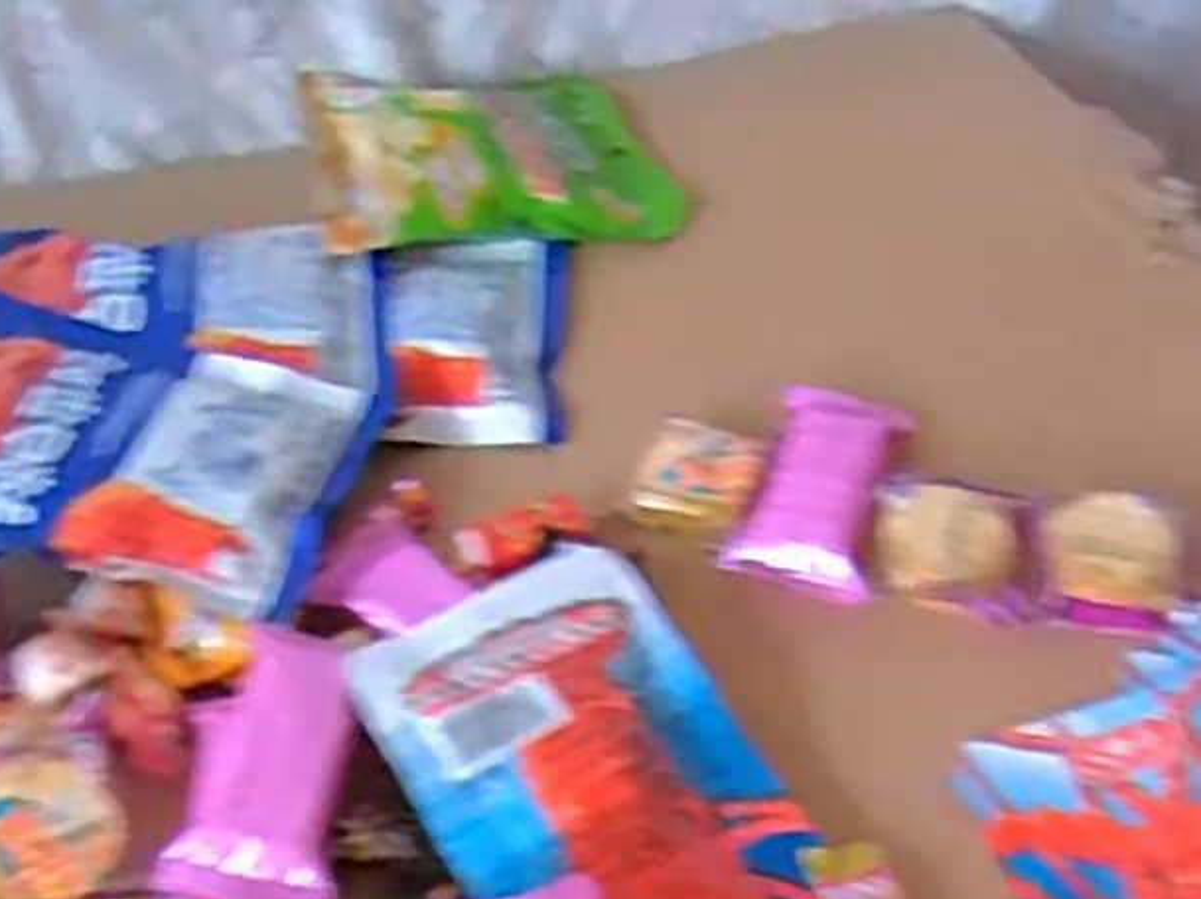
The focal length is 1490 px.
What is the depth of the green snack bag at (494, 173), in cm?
65.4
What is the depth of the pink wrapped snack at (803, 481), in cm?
51.5
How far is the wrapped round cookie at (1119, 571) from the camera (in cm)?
48.3
